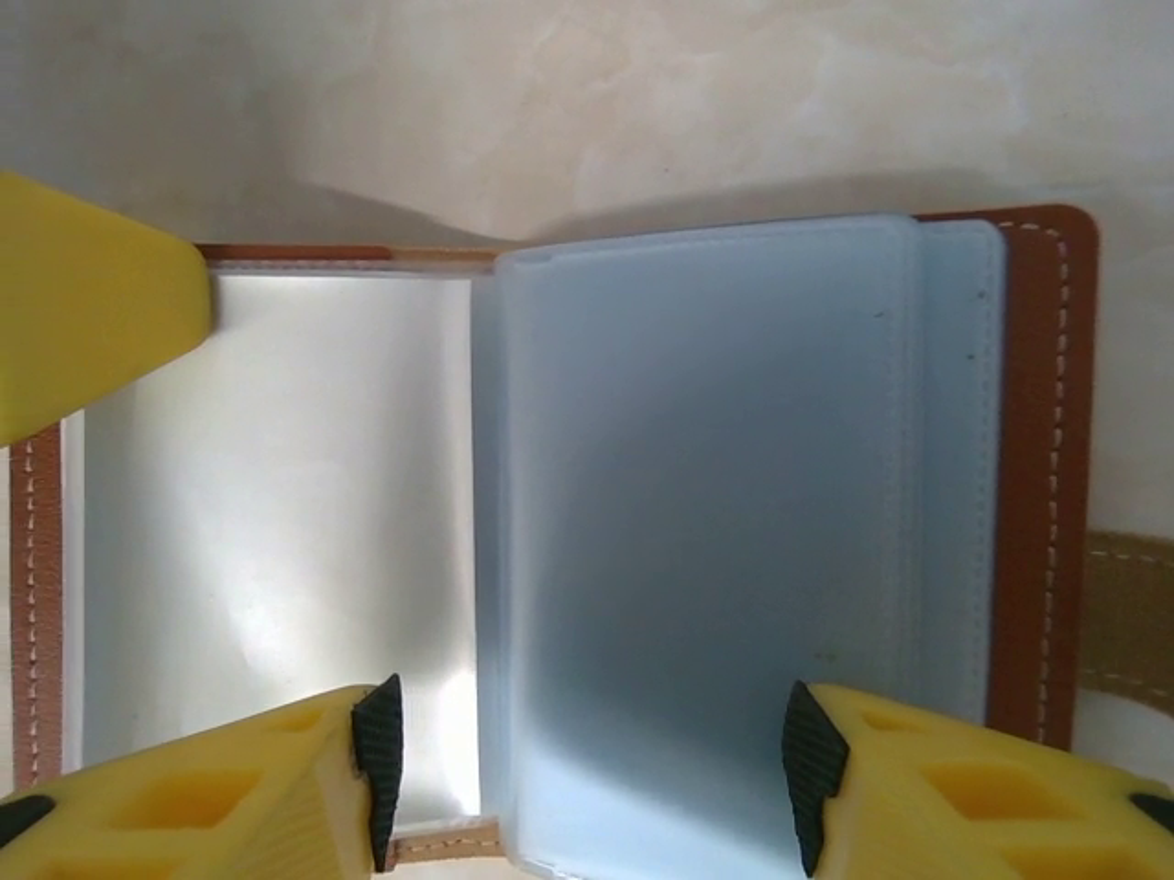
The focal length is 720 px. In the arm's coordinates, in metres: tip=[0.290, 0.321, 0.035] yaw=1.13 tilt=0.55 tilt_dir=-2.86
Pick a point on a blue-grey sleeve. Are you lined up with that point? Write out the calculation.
Blue-grey sleeve: pixel (716, 532)
Spot straight below the gripper: (612, 698)
Error right in the picture ≈ 0.014 m
Error up in the picture ≈ 0.024 m
Picture right, in the arm's axes = (cos(yaw), sin(yaw)) = (cos(1.13), sin(1.13)) = (0.427, 0.904)
Picture up, in the arm's axes = (-sin(yaw), cos(yaw)) = (-0.904, 0.427)
Move = error right × picture right + error up × picture up = 0.014 × (0.427, 0.904) + 0.024 × (-0.904, 0.427) = (-0.016, 0.023) m
Goal = tip + move = (0.290, 0.321) + (-0.016, 0.023) = (0.274, 0.344) m
Length of the move = √((-0.016)² + 0.023²) = 0.028 m
Lined up (within 0.02 m)? 0.028 ≥ 0.02, so no
